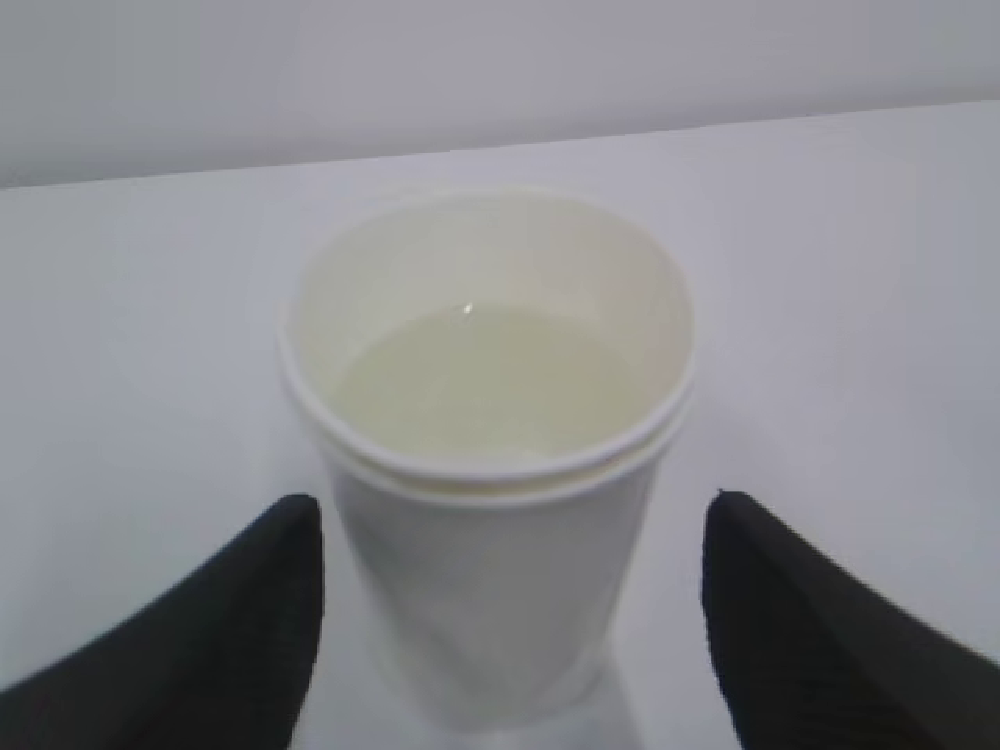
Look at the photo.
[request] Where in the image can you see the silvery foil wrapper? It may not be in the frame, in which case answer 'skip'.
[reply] skip
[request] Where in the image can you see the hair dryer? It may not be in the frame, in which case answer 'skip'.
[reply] skip
